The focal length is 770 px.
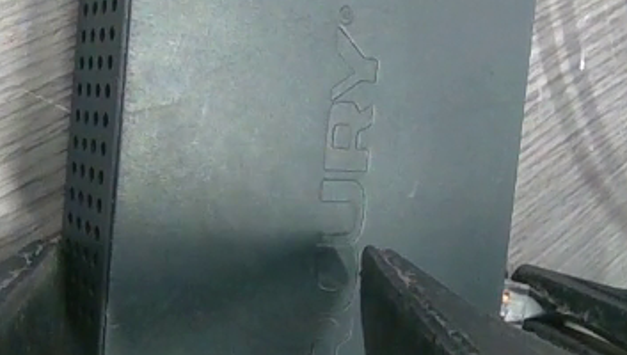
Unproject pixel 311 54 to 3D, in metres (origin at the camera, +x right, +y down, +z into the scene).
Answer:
(-0.001, -0.023, 0.144)

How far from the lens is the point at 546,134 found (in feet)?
0.746

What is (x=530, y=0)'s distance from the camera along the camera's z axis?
178mm

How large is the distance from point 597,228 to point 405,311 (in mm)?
152

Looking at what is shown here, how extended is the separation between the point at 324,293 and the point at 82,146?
55 mm

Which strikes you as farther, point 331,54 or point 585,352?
point 585,352

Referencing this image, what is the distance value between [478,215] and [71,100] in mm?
93

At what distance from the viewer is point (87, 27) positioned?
0.448 feet

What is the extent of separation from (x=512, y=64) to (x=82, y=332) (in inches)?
4.30

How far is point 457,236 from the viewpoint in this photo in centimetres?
17.4

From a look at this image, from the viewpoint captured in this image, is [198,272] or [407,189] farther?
[407,189]

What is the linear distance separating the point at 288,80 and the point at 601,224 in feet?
0.469

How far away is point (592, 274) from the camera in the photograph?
0.811ft

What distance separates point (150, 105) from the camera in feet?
0.416

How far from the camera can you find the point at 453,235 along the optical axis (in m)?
0.173

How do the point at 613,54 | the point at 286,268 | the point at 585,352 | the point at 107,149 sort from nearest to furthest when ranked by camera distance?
the point at 107,149, the point at 286,268, the point at 585,352, the point at 613,54

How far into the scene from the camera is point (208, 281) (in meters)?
0.137

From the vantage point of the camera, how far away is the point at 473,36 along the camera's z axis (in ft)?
0.554

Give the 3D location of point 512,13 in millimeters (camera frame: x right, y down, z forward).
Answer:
(43, -36, 175)

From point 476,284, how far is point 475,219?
0.015 metres

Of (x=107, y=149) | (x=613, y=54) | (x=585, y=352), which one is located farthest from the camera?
(x=613, y=54)

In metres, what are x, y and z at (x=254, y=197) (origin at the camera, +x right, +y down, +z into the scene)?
(-0.011, 0.004, 0.141)

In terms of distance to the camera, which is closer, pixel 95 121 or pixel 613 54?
pixel 95 121
